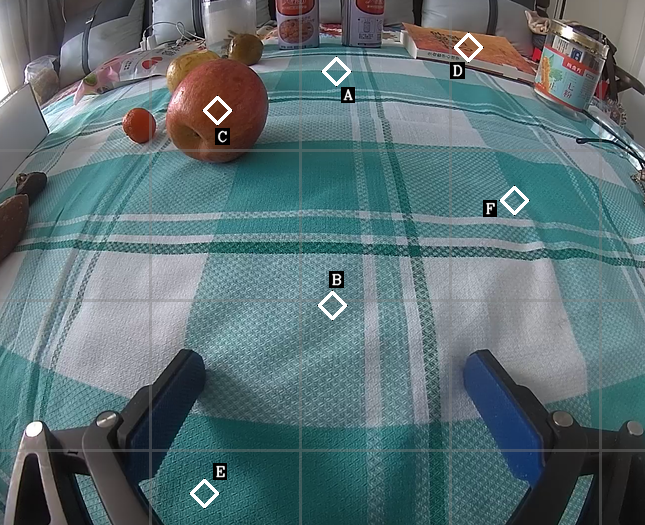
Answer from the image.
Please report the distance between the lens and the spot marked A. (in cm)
30.0
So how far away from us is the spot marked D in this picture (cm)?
35.0
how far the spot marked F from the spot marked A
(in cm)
24.8
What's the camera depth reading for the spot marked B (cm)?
12.4
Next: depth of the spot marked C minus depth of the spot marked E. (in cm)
7.2
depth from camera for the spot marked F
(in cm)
16.2
